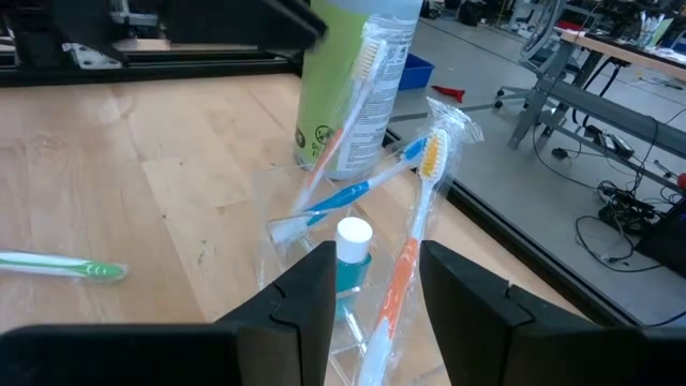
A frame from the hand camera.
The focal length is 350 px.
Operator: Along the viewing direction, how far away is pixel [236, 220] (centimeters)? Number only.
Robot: 33.4
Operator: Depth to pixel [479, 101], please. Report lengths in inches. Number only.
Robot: 125.9
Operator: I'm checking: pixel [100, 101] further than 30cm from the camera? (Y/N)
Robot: Y
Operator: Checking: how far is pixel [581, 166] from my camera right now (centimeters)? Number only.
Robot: 258.1
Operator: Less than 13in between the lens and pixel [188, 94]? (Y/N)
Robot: N
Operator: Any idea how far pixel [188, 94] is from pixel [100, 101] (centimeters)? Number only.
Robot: 11.0
